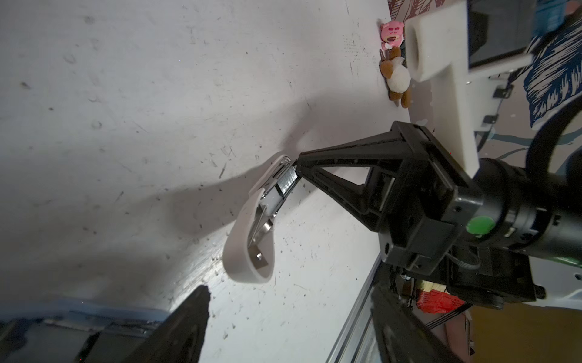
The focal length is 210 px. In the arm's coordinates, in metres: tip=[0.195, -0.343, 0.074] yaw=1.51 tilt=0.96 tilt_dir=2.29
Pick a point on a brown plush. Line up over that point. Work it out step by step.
Brown plush: pixel (397, 79)
Going straight down, the gripper lands at: (220, 268)
Error right in the image ≈ 0.317 m
Error up in the image ≈ 0.257 m
Image right, in the arm's axes = (cos(yaw), sin(yaw)) = (cos(1.51), sin(1.51)) = (0.061, 0.998)
Image up, in the arm's axes = (-sin(yaw), cos(yaw)) = (-0.998, 0.061)
Move = error right × image right + error up × image up = 0.317 × (0.061, 0.998) + 0.257 × (-0.998, 0.061) = (-0.237, 0.332) m
New position = tip + move = (0.195, -0.343) + (-0.237, 0.332) = (-0.042, -0.011) m
Length of the move = √((-0.237)² + 0.332²) = 0.408 m
Lined up already (within 0.02 m)? 0.408 ≥ 0.02, so no
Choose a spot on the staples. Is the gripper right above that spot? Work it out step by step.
Staples: pixel (287, 183)
Going straight down, the gripper lands at: (220, 268)
Error right in the image ≈ 0.047 m
Error up in the image ≈ 0.056 m
Image right, in the arm's axes = (cos(yaw), sin(yaw)) = (cos(1.51), sin(1.51)) = (0.061, 0.998)
Image up, in the arm's axes = (-sin(yaw), cos(yaw)) = (-0.998, 0.061)
Move = error right × image right + error up × image up = 0.047 × (0.061, 0.998) + 0.056 × (-0.998, 0.061) = (-0.053, 0.050) m
New position = tip + move = (0.195, -0.343) + (-0.053, 0.050) = (0.142, -0.293) m
Length of the move = √((-0.053)² + 0.050²) = 0.073 m
Lined up (within 0.02 m)? 0.073 ≥ 0.02, so no
